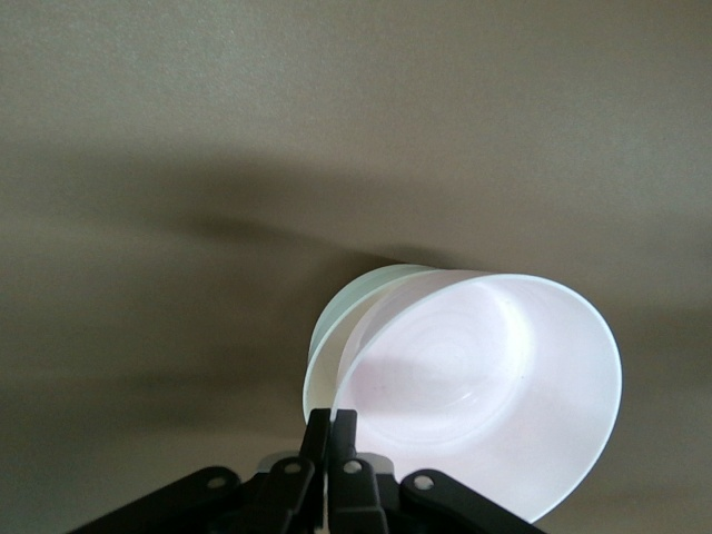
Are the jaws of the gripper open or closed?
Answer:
The gripper's jaws are closed.
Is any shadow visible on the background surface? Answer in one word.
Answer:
Yes
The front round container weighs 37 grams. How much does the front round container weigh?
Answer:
The front round container weighs 37 grams.
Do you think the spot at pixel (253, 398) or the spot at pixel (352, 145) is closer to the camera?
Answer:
the spot at pixel (352, 145)
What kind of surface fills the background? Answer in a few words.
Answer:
A plain, smooth beige-brown surface
